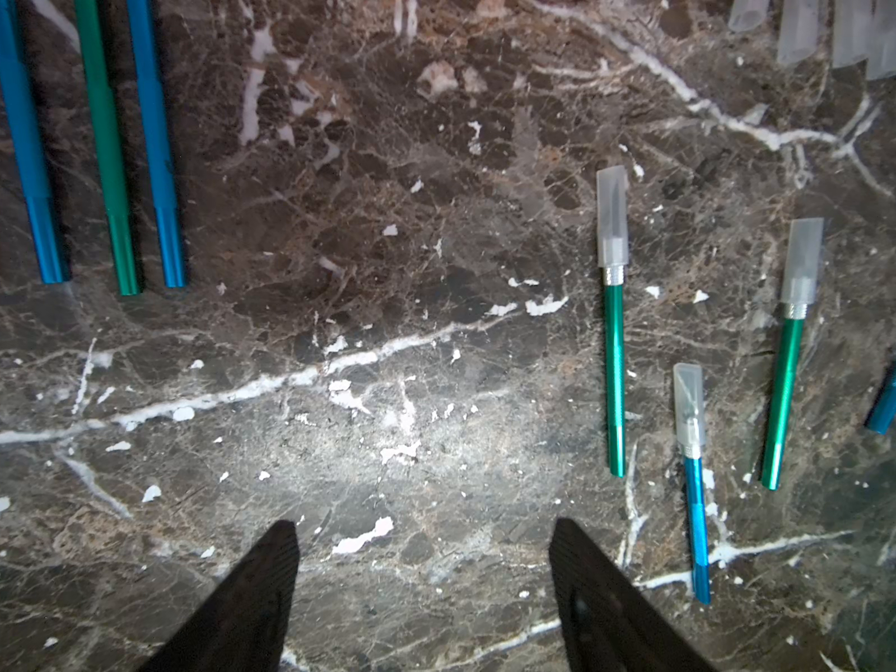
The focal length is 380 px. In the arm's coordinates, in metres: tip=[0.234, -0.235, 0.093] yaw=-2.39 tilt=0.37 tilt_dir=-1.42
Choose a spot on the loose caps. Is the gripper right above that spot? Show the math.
Loose caps: at (846, 35)
Where the gripper would land: (383, 414)
Gap right in the image ≈ 0.218 m
Gap up in the image ≈ 0.162 m
Image right, in the arm's axes = (cos(yaw), sin(yaw)) = (cos(-2.39), sin(-2.39)) = (-0.731, -0.683)
Image up, in the arm's axes = (-sin(yaw), cos(yaw)) = (0.683, -0.731)
Move = gap right × image right + gap up × image up = 0.218 × (-0.731, -0.683) + 0.162 × (0.683, -0.731) = (-0.049, -0.267) m
New position = tip + move = (0.234, -0.235) + (-0.049, -0.267) = (0.185, -0.502) m
Distance to move = √((-0.049)² + (-0.267)²) = 0.271 m
Lined up (within 0.02 m)? 0.271 ≥ 0.02, so no
